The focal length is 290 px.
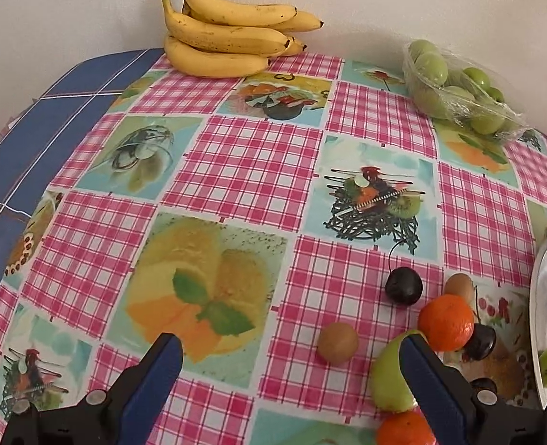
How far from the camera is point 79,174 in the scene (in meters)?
0.277

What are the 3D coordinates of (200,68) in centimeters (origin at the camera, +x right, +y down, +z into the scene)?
(-10.0, -21.1, 35.1)

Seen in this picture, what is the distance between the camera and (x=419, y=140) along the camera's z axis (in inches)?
11.27

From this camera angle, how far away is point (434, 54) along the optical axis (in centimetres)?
28.4

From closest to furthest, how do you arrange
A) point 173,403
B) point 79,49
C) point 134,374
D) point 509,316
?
point 134,374, point 173,403, point 509,316, point 79,49

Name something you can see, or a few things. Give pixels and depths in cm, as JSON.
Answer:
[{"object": "checked tablecloth", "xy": [243, 167], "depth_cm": 26.8}, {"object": "brown kiwi", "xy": [337, 342], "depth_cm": 16.3}, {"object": "green fruit", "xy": [387, 382], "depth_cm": 13.9}, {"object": "dark plum", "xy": [405, 285], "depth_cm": 18.1}]

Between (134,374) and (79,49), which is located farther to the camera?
(79,49)

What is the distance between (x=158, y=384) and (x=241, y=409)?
0.101 m

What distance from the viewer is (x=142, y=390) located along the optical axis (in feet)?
0.234

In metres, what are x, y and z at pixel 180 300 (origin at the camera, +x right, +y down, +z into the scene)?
(-0.068, 0.055, 0.200)

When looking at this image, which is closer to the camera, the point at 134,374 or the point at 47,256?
the point at 134,374

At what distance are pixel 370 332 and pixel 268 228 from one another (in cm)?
11.1

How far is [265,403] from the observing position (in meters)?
0.160

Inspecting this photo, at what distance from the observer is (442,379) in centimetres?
7.0

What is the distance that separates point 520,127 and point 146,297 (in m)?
0.455

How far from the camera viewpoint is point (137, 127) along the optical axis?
309 millimetres

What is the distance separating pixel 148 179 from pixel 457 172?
12.43 inches

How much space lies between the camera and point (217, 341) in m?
0.184
